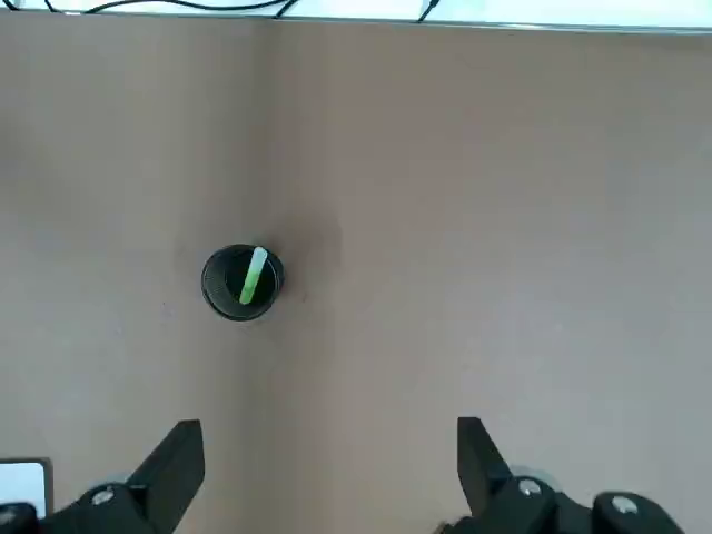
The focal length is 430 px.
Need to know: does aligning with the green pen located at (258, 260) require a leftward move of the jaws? Yes
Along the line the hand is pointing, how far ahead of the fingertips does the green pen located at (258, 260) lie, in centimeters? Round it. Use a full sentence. Projected onto the approach axis, the distance from the fingertips to the green pen located at (258, 260) comes to 35 cm.
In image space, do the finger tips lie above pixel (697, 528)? Yes.
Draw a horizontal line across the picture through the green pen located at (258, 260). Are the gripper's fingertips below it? Yes.
